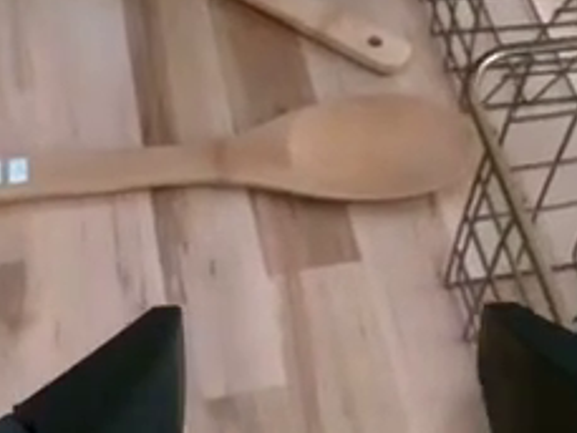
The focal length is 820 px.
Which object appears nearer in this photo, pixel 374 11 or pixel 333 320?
pixel 333 320

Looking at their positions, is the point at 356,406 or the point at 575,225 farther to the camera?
the point at 575,225

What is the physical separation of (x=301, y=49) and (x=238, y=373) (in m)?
0.179

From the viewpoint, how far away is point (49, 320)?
0.335 m

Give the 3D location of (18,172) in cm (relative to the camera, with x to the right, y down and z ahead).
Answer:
(-12.1, -2.0, 36.3)

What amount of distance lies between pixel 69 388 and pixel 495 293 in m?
0.303

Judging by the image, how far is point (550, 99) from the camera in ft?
1.330

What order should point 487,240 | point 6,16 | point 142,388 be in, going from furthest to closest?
1. point 6,16
2. point 487,240
3. point 142,388

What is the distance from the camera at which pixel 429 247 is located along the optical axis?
37.1 centimetres

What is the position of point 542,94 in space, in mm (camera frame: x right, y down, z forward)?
(131, -63, 423)

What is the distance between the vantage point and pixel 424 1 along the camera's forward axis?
0.450 meters

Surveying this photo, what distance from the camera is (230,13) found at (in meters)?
0.432

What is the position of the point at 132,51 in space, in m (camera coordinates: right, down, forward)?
(-0.080, -0.084, 0.411)

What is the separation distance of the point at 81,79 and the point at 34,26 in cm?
4.4

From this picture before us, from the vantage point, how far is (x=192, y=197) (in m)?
0.373

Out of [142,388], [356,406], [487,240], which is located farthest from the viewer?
[487,240]

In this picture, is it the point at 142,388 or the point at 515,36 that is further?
the point at 515,36

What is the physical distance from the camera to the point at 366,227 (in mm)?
373

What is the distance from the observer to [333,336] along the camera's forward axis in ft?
1.133

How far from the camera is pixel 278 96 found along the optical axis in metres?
0.407

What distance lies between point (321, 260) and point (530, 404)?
0.895 ft

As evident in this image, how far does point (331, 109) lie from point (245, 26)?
0.225ft

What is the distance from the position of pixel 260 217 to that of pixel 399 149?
0.078 meters
